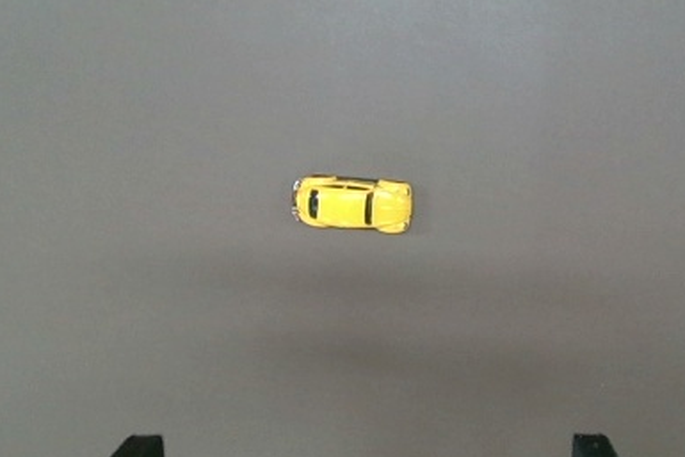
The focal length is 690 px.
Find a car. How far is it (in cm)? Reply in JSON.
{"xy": [324, 200], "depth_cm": 61.5}
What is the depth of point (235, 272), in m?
0.661
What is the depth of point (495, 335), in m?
0.663
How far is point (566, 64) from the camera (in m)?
0.623
